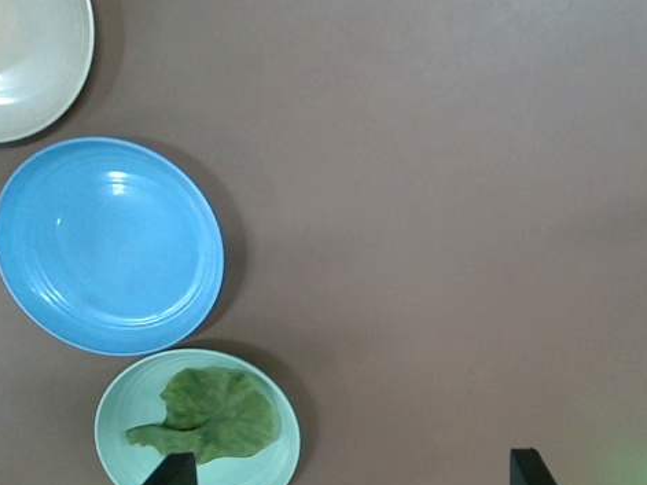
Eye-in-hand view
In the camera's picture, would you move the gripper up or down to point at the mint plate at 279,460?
down
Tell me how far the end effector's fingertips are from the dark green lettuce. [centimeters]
41.1 cm
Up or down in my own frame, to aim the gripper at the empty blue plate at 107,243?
up
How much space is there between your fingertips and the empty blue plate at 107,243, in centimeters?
40.8 cm
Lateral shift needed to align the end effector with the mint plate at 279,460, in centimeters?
left 9.9 cm
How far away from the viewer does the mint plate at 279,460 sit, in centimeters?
53.9 cm
